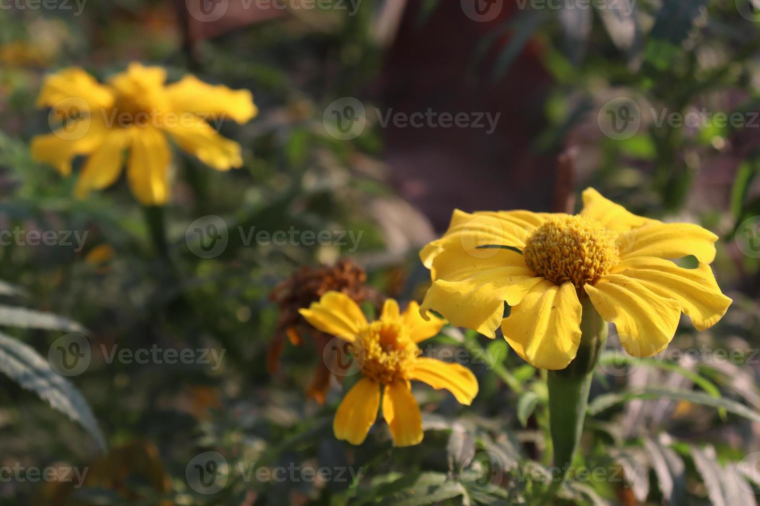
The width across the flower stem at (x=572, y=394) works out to 0.007 metres.
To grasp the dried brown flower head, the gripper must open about 0.022 metres.
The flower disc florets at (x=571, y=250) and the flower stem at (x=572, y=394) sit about 0.024 metres from each other.
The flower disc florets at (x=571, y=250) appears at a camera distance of 0.182 metres.
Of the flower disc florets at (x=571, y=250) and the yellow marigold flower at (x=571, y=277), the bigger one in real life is the yellow marigold flower.
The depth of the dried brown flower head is 0.218 metres.
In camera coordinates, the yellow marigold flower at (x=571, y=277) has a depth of 0.182 metres.
